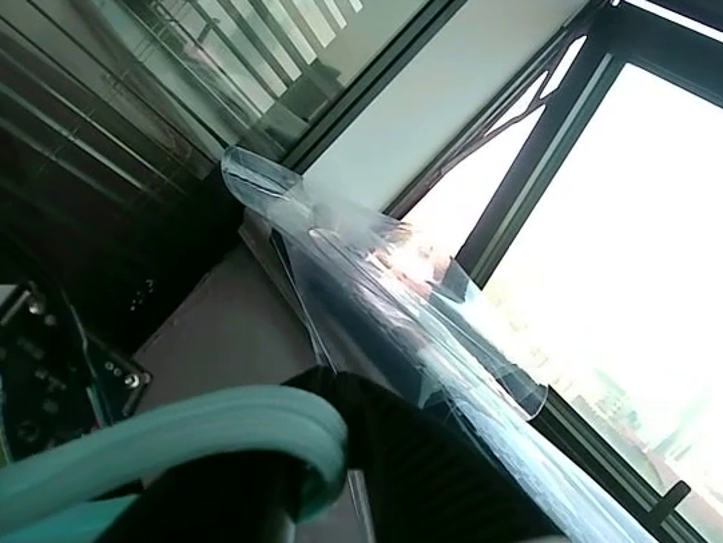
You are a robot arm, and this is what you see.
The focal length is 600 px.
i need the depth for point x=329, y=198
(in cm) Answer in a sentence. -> Seen from the camera, point x=329, y=198 lies at a depth of 54.9 centimeters.
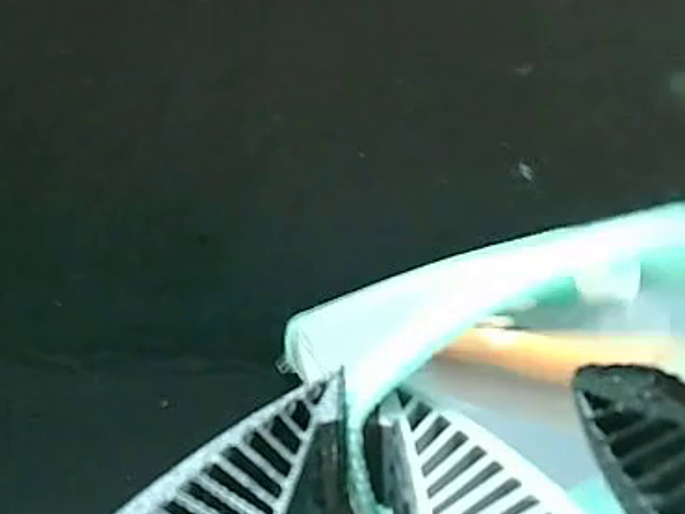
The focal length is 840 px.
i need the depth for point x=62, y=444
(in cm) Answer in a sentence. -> Seen from the camera, point x=62, y=444 lies at a depth of 29.2 centimeters.
